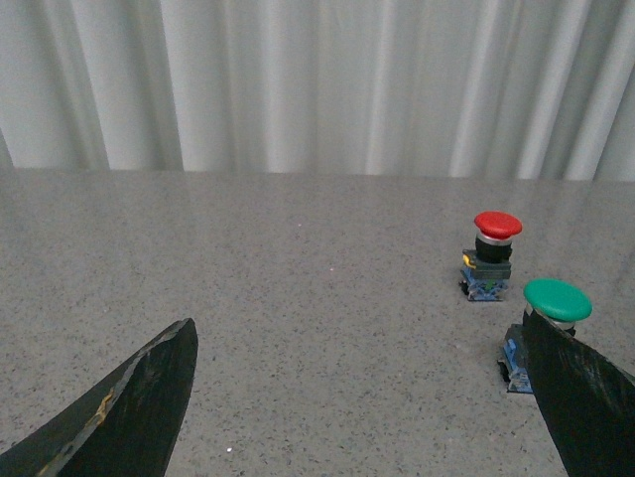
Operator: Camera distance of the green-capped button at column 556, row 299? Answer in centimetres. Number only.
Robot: 24.3
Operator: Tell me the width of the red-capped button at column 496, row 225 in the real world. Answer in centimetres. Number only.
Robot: 3.7
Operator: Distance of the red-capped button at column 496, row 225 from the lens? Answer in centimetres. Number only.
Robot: 33.0
